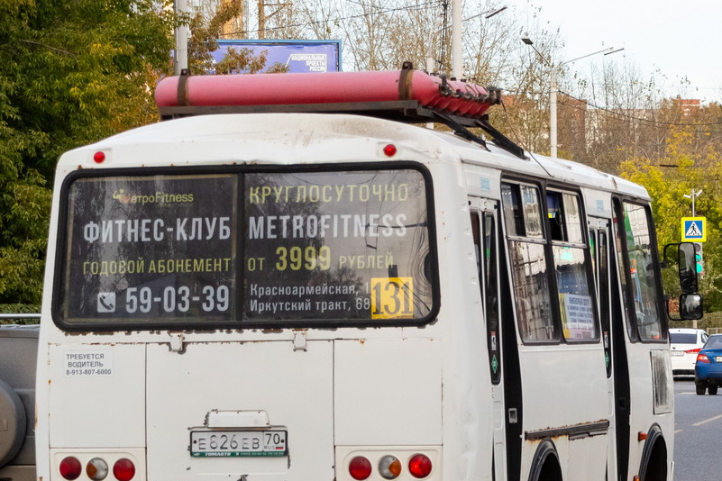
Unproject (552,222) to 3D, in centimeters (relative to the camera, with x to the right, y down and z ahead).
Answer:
(116, -11, 1114)

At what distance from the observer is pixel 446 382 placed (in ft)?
29.7

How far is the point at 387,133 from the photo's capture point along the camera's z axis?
31.1 feet

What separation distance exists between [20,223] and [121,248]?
73.7 ft

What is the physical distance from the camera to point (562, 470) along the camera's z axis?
10632 millimetres

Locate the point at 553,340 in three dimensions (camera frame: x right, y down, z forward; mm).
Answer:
(1123, 585, 10756)

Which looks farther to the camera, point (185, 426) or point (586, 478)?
point (586, 478)

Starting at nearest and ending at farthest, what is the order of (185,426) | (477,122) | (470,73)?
(185,426) → (477,122) → (470,73)

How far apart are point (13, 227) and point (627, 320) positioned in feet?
68.6

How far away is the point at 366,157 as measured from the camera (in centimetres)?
946

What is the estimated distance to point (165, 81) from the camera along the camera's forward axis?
34.2 ft

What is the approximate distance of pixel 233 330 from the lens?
9.39m

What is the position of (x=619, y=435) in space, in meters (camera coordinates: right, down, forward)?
(1.70, 1.28, 12.13)

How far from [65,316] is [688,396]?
37.3 m

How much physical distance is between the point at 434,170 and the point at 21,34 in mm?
24205

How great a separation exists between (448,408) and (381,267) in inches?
32.5

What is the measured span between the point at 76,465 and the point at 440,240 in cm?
218

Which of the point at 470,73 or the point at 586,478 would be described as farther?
the point at 470,73

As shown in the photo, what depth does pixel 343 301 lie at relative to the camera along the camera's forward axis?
30.6ft

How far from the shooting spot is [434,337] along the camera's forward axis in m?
9.10

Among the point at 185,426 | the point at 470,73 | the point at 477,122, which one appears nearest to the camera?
the point at 185,426

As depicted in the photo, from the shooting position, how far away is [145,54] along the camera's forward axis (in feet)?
110

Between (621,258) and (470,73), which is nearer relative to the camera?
(621,258)
